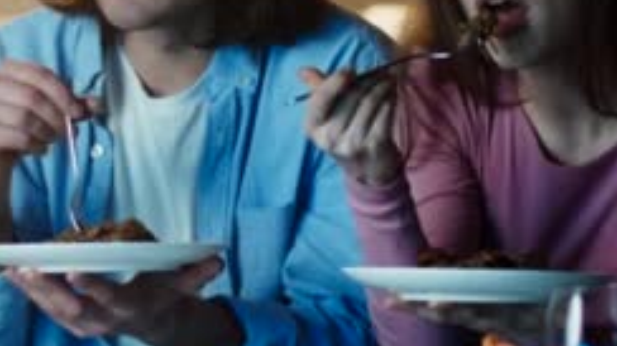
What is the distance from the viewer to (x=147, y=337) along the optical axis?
2059mm

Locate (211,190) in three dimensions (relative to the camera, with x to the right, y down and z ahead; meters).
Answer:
(-0.10, 0.02, 2.27)

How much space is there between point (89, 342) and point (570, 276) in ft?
1.94

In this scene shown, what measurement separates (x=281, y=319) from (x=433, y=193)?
22 centimetres

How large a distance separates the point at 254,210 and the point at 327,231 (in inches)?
3.0

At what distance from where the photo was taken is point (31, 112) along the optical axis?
6.70ft

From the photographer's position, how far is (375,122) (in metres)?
2.03

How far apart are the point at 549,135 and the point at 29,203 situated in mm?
525

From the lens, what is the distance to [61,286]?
2.00 metres

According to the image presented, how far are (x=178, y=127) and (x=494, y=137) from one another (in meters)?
0.32

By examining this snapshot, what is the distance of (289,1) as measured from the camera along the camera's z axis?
2.34 m

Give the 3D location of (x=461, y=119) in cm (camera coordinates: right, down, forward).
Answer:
(15, -5, 231)

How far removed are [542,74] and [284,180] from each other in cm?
28

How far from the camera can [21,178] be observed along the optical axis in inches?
90.3

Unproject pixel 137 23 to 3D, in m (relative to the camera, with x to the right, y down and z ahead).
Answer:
(-0.17, -0.15, 2.26)

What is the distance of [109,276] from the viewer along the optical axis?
6.66ft

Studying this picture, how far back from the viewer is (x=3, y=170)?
83.0 inches

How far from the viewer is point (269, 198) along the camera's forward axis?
2.26 metres
